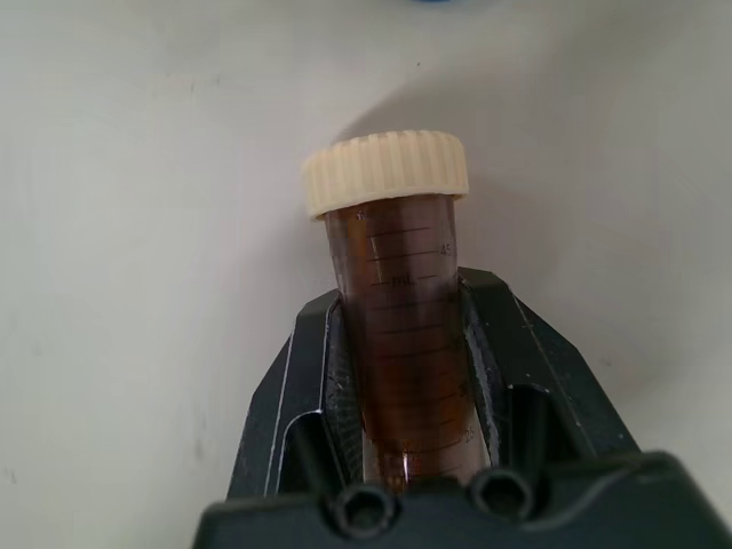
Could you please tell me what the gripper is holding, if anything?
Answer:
A capped, graduated plastic tube
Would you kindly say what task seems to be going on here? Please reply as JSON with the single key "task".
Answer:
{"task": "gripping a capped tube of dark liquid"}
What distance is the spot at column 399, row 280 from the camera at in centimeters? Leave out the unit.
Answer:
7.9
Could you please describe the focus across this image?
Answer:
Fairly sharp centrally, blurry foreground
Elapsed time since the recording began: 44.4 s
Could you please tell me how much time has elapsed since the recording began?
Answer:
The elapsed time since the recording began is 44.4 s.
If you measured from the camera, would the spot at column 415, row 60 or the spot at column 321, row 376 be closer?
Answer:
spot at column 321, row 376
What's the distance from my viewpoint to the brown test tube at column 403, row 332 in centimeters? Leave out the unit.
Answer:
8.0
